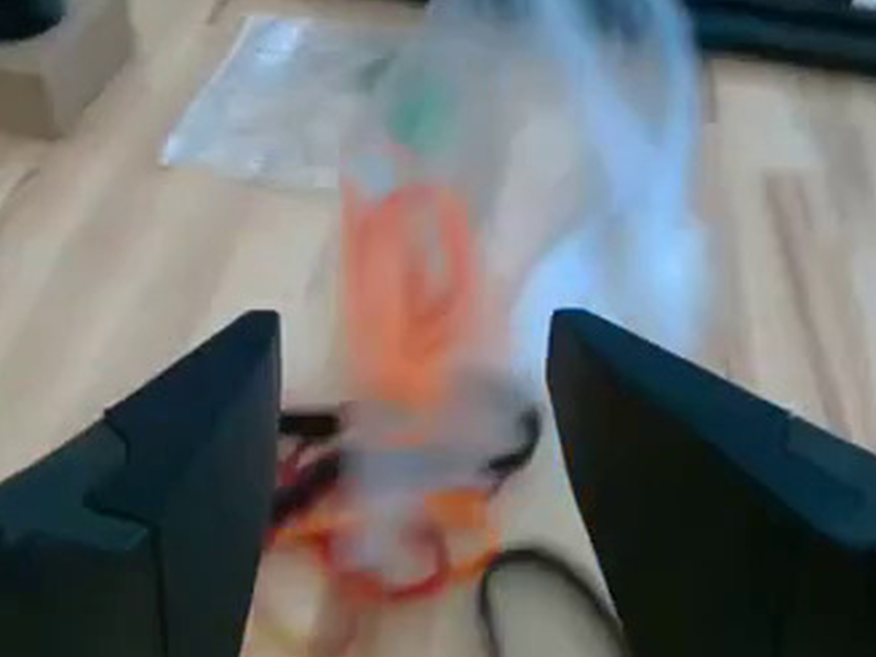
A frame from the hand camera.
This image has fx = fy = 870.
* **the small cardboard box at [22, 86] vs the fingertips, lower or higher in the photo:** Higher.
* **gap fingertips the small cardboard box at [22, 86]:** 43 cm.
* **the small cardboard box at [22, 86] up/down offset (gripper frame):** 5 cm down.
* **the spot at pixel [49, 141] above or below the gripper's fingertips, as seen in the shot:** Above.
